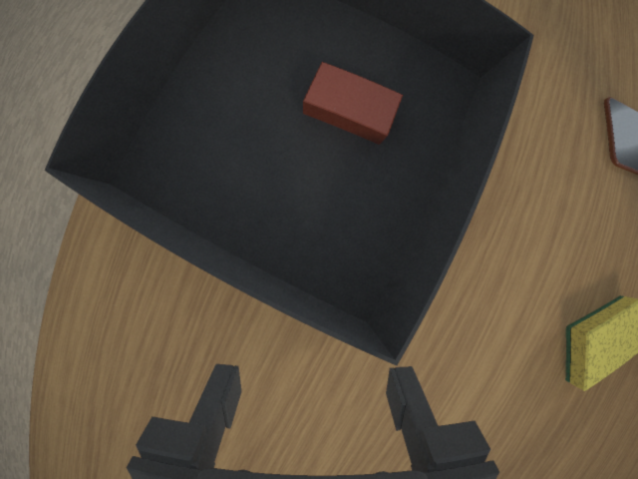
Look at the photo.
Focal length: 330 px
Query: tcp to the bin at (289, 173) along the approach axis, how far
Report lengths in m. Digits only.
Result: 0.100
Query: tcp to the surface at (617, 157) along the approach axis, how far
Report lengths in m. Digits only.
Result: 0.115
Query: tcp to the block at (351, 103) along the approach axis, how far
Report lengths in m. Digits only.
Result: 0.088
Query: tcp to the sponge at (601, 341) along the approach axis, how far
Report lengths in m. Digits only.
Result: 0.059
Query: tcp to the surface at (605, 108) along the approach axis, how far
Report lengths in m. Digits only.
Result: 0.131
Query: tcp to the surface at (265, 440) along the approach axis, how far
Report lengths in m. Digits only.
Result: 0.062
